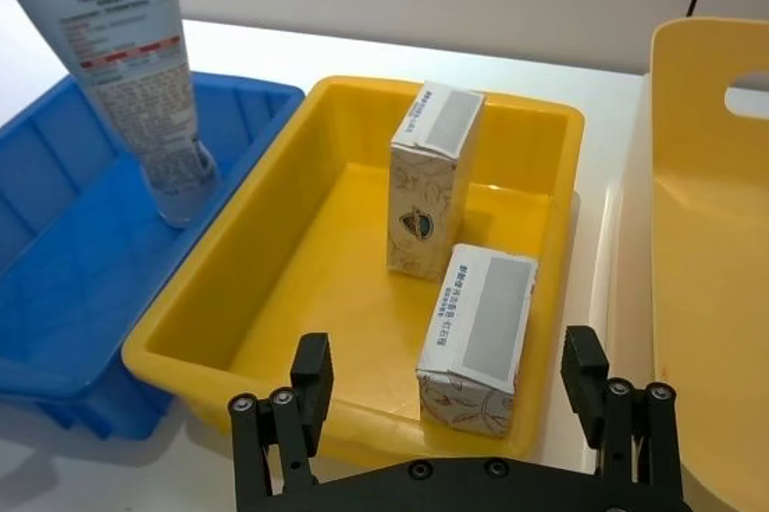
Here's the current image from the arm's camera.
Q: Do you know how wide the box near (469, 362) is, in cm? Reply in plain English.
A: The physical width of the box near (469, 362) comes out to 3.2 cm.
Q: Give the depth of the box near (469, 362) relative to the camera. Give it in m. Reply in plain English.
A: The box near (469, 362) has a depth from the camera of 0.180 m.
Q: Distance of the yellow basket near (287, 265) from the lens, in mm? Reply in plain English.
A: The yellow basket near (287, 265) sits 339 mm from the camera.
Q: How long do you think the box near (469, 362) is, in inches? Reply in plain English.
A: The object referred to as the box near (469, 362) is roughly 2.7 in long.
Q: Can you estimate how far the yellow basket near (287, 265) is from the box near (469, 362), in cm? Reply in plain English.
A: The vector from the box near (469, 362) to the yellow basket near (287, 265) has a length of 19.1 cm.
